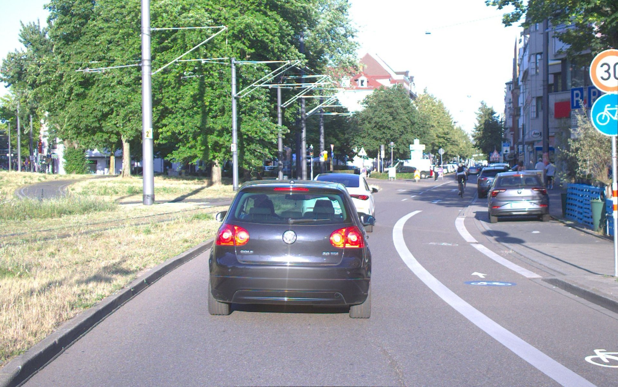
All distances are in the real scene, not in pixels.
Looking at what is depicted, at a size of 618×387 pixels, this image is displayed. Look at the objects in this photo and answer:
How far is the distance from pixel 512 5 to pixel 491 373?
66.1ft

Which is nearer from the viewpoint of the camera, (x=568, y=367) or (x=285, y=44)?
(x=568, y=367)

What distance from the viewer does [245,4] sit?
6170 cm

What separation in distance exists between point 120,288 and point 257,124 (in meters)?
48.2

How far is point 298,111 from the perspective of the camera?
72885 mm

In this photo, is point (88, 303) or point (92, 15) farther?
point (92, 15)

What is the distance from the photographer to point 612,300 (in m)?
13.2

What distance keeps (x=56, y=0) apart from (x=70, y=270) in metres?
59.5

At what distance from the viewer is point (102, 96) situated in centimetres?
7222

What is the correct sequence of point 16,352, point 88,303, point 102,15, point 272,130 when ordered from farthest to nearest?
point 102,15, point 272,130, point 88,303, point 16,352

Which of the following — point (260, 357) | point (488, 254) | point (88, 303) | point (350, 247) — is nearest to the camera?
point (260, 357)

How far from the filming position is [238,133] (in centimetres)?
6307

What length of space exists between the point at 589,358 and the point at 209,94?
5225 centimetres

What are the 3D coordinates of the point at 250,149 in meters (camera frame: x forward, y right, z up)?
(62.94, -3.22, 2.26)

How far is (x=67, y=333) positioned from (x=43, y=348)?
0.83 metres

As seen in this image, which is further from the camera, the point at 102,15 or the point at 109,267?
the point at 102,15

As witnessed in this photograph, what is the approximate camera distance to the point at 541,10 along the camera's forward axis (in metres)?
24.3

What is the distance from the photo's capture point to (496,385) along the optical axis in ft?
27.6

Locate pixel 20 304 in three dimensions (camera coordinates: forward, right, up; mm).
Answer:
(11192, -2904, -1155)

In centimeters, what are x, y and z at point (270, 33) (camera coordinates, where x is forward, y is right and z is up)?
(6047, -198, 847)

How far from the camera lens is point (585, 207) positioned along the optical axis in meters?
30.2

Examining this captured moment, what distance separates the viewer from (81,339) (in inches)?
387

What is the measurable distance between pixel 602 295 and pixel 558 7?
13.8 metres
